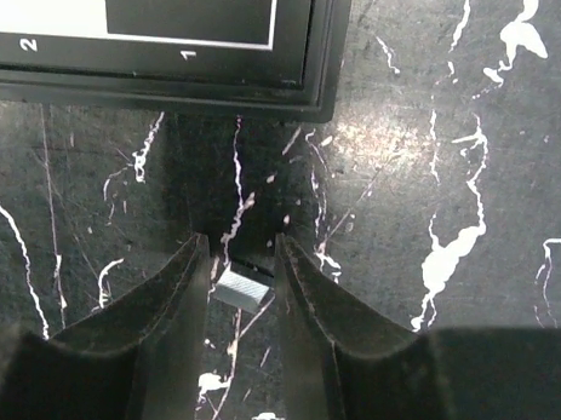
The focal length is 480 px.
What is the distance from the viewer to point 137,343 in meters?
0.067

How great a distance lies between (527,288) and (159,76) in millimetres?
136

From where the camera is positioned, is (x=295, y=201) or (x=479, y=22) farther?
(x=295, y=201)

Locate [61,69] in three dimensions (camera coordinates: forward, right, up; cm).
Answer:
(10.1, -4.9, 3.1)

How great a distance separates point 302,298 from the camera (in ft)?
0.310

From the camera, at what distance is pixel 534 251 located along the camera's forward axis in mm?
156

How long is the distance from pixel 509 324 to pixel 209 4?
147 mm

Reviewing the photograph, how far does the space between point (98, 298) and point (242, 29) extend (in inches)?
4.31

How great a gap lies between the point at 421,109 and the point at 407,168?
0.059 feet

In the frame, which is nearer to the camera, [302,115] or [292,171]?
[302,115]

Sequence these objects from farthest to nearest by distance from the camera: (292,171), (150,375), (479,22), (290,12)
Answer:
1. (292,171)
2. (479,22)
3. (290,12)
4. (150,375)

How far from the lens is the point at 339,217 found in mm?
148

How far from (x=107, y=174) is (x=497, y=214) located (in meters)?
0.118

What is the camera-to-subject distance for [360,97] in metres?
0.128

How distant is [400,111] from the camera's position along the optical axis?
0.131m

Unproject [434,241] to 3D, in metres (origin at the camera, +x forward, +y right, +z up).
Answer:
(0.153, 0.048, -0.010)

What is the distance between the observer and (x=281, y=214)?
0.481 feet

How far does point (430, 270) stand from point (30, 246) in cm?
13.1

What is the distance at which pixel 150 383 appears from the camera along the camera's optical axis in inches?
2.37

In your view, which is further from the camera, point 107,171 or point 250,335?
point 250,335

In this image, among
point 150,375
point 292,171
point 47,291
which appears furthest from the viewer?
point 47,291

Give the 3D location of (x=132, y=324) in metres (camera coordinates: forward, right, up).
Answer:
(0.078, -0.025, -0.019)

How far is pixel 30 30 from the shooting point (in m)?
0.096
